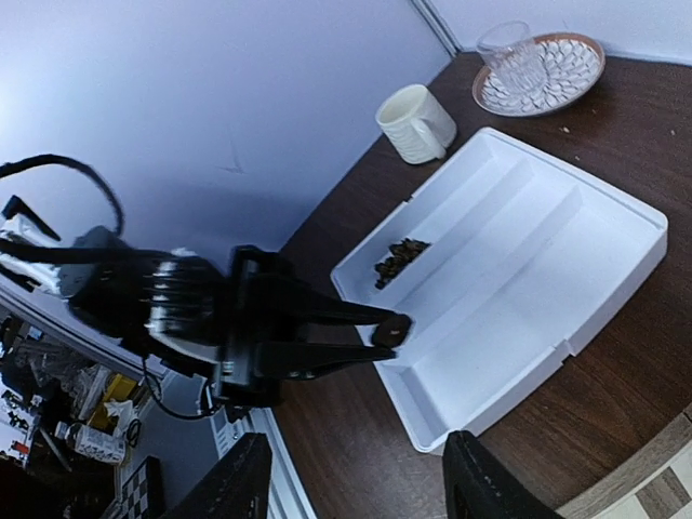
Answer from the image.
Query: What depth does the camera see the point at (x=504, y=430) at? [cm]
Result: The point at (x=504, y=430) sits about 26.4 centimeters away.
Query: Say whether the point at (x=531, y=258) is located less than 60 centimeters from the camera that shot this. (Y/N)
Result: Y
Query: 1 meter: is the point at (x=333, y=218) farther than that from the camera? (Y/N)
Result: N
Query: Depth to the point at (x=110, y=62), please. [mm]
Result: 472 millimeters, roughly.
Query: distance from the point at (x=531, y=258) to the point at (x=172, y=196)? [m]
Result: ~0.598 meters
